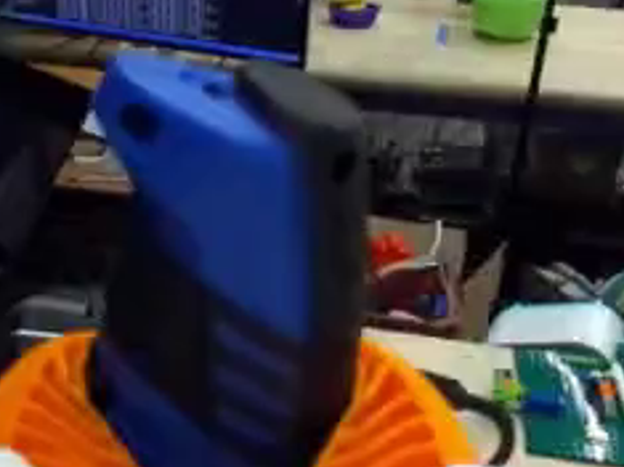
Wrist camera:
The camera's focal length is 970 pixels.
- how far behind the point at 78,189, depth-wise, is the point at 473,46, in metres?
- Approx. 1.13m
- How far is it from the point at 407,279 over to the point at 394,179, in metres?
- Approx. 1.70m
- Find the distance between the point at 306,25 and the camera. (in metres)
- Approx. 1.51m
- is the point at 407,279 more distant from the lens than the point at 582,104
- No
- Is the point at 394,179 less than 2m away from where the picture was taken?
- No
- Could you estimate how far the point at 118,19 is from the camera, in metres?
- Approx. 1.65m
